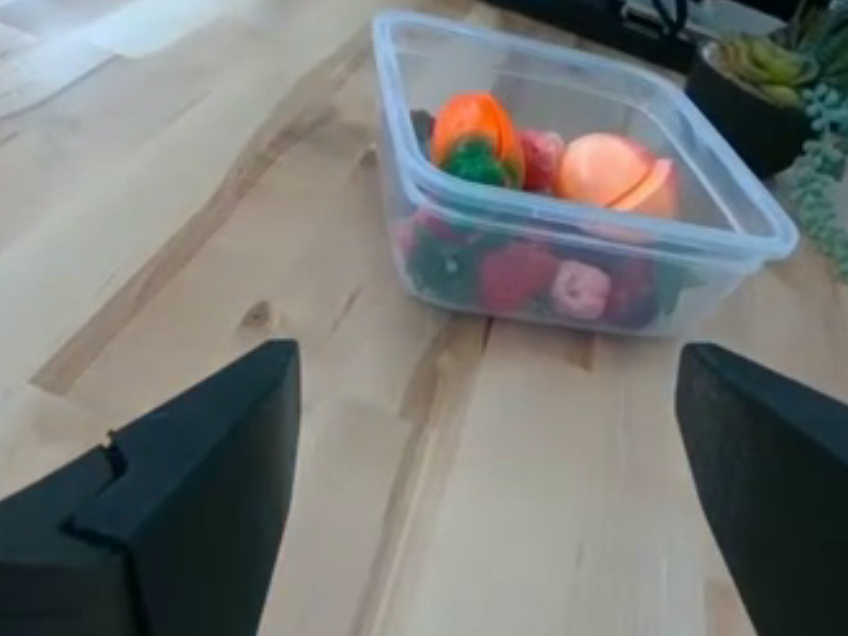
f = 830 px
How far is the strawberry near column 521, row 265 in front of your fingers, counting only the direction they point (centimeters)? Just the number.
=> 20.2
Say whether the strawberry near column 521, row 265 is left of the gripper.
=> No
